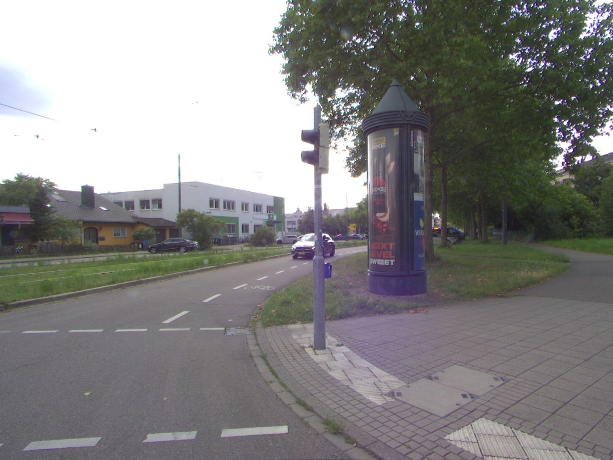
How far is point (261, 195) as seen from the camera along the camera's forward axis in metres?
74.4

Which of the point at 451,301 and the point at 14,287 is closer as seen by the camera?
the point at 451,301

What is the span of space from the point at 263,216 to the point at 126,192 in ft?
79.9

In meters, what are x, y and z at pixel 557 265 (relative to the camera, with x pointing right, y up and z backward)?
(10.55, -1.43, -15.36)

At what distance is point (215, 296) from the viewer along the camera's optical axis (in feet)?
31.2

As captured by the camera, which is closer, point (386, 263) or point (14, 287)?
point (386, 263)

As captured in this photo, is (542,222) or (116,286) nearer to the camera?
(116,286)

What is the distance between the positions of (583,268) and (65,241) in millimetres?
38089

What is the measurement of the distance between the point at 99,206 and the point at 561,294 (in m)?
51.9

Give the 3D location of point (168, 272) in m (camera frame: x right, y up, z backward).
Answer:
(-4.88, -1.45, -13.57)

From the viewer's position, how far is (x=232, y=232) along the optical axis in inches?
2575

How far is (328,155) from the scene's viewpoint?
4927mm

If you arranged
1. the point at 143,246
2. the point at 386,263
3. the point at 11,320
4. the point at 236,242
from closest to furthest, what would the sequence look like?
the point at 11,320 → the point at 386,263 → the point at 143,246 → the point at 236,242

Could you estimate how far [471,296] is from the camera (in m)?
9.49

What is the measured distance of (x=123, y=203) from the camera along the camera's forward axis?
206 feet

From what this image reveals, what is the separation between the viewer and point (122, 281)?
11.3m

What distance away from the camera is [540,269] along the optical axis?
13928 mm

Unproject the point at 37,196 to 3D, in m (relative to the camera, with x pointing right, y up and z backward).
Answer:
(-24.24, 2.85, -35.12)

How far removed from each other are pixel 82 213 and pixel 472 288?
149 ft

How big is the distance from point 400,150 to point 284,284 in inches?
211

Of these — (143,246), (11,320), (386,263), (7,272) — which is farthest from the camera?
(143,246)

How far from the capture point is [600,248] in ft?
72.8

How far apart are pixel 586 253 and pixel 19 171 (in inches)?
1808
